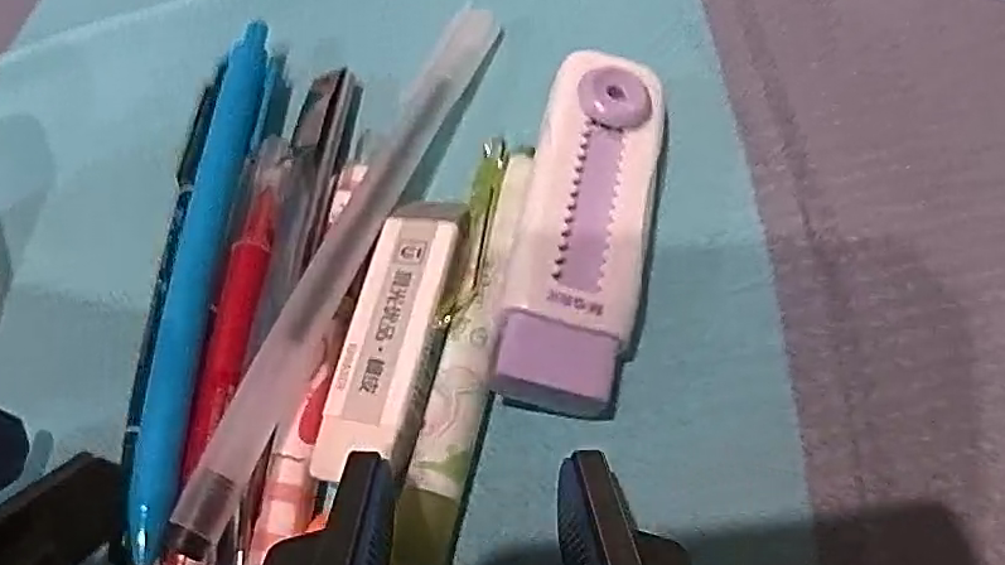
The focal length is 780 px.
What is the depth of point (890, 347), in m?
0.130
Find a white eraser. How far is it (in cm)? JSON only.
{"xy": [385, 333], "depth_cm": 14.6}
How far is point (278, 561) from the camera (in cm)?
9.5
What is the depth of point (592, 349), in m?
0.132
